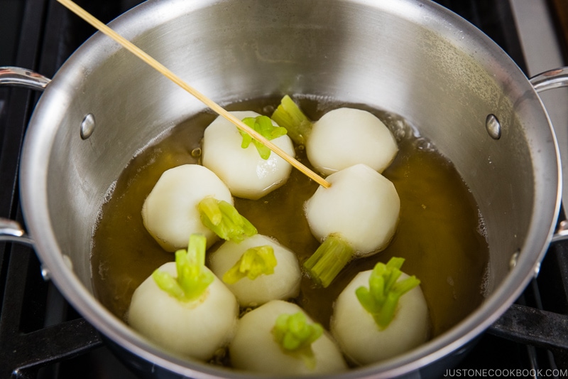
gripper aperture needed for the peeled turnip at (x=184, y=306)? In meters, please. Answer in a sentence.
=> I'd estimate 0.056 m.
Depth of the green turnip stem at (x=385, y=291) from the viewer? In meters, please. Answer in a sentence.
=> The camera is 0.440 m from the green turnip stem at (x=385, y=291).
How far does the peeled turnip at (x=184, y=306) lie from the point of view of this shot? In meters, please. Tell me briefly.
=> Looks like 0.444 m.
